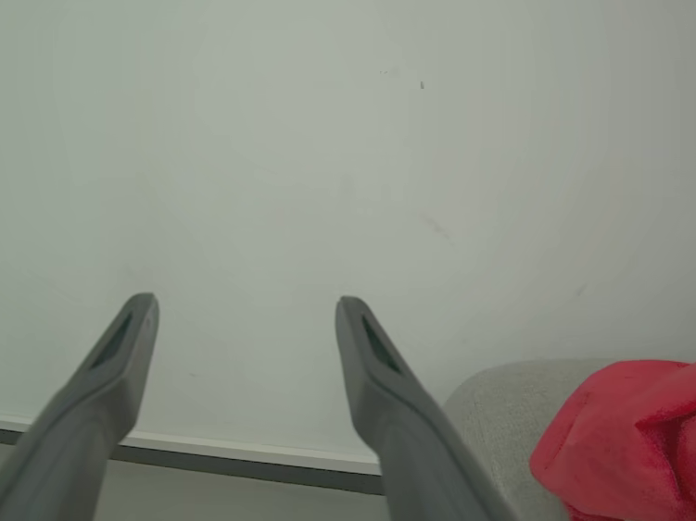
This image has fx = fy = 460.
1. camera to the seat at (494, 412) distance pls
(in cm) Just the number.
41.3
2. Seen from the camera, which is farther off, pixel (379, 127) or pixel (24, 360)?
pixel (24, 360)
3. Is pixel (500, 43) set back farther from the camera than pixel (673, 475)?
yes
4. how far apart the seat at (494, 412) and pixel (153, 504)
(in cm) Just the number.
52.6
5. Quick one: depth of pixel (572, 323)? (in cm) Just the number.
62.8
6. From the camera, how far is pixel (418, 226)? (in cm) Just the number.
58.6
